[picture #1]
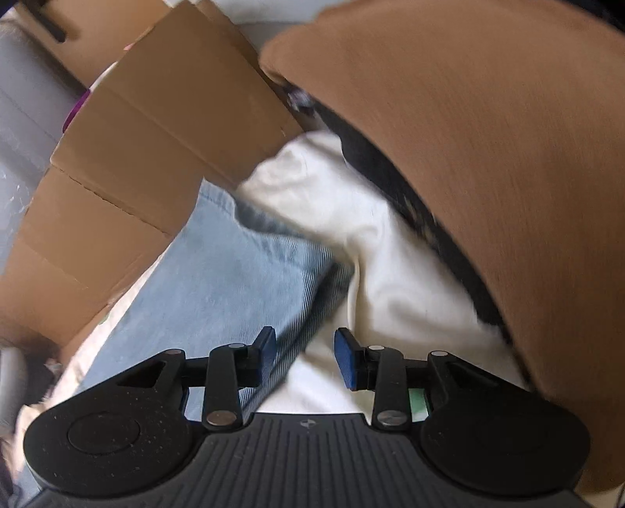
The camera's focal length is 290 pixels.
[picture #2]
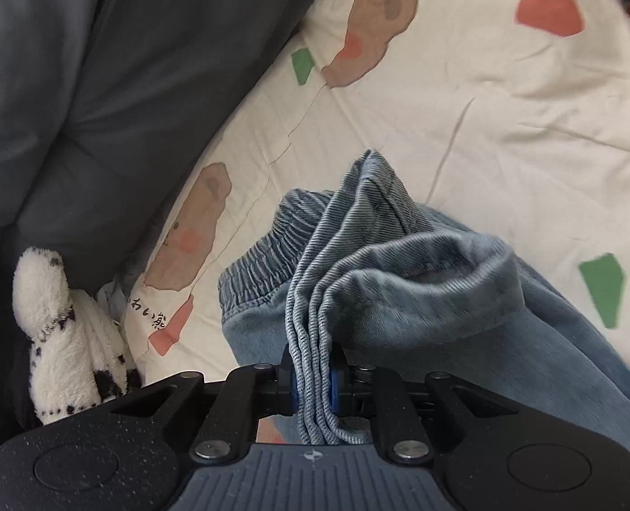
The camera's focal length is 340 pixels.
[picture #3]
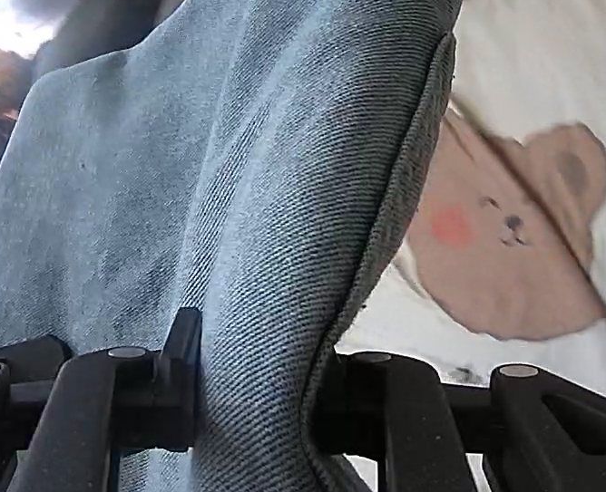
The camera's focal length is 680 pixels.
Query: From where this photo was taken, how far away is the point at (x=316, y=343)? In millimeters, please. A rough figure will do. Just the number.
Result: 100
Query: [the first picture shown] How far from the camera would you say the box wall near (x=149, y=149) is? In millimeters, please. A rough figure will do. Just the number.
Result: 274
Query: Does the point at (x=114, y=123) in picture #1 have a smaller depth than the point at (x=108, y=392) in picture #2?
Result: Yes
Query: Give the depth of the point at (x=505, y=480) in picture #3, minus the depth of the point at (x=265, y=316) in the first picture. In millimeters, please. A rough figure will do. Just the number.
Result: -114
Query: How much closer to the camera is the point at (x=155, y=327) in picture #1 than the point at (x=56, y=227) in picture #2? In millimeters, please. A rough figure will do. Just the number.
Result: 104
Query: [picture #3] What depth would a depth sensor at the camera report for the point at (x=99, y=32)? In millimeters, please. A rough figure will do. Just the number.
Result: 899
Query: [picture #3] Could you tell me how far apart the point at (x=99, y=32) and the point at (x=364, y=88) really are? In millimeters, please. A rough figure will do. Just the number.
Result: 888
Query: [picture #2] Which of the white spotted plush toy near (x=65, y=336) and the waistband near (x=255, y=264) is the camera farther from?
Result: white spotted plush toy
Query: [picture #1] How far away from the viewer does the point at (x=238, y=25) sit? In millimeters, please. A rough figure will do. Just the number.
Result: 228
